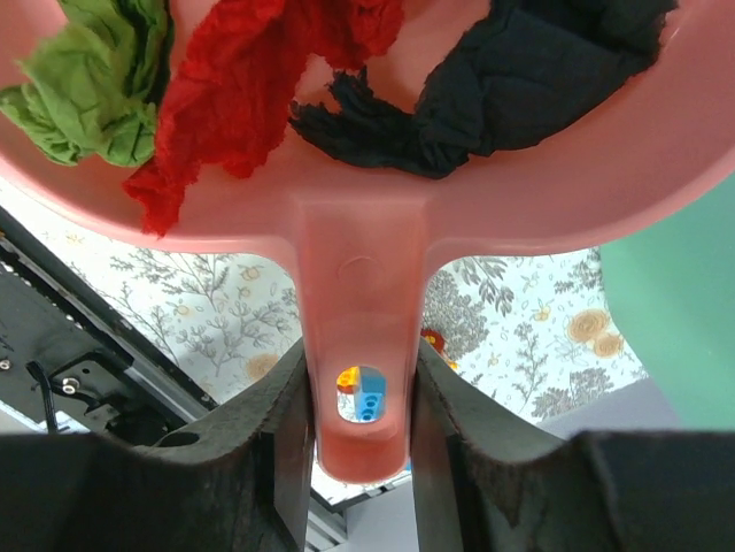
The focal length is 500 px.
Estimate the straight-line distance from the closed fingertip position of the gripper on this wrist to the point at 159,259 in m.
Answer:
0.28

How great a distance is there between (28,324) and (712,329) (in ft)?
1.60

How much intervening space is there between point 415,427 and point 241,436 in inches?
1.91

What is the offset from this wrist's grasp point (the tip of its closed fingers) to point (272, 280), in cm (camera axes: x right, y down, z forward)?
(-7.6, -1.7, 25.4)

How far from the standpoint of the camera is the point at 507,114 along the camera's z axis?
0.09 meters

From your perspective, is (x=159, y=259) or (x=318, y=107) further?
(x=159, y=259)

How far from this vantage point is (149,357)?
1.438 ft

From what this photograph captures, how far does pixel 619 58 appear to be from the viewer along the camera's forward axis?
0.290 feet

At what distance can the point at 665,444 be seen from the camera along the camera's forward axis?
3.3cm

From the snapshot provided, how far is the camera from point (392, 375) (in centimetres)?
11.4

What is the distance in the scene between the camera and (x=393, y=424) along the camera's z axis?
0.12 m

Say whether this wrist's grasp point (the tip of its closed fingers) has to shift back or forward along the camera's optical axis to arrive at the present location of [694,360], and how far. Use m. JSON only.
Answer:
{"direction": "forward", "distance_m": 0.149}

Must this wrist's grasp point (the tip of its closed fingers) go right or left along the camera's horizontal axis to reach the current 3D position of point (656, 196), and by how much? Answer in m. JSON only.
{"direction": "right", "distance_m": 0.052}

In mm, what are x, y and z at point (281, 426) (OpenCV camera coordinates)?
(-14, 24, 80)

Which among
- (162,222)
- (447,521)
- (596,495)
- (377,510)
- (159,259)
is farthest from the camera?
(377,510)

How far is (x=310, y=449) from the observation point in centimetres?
12.1

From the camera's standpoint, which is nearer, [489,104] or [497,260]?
[489,104]

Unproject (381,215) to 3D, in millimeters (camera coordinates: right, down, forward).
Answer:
(3, -12, 97)

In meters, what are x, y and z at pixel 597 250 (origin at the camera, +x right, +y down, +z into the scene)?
(0.197, -0.022, 0.424)

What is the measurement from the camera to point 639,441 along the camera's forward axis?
0.03m

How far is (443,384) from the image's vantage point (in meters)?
0.10

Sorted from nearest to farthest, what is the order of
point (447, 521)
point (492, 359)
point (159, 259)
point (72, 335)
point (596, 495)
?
point (596, 495) → point (447, 521) → point (159, 259) → point (72, 335) → point (492, 359)

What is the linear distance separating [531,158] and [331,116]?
42 millimetres

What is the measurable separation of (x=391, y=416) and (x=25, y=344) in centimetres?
40.7

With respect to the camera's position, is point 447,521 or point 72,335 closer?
point 447,521
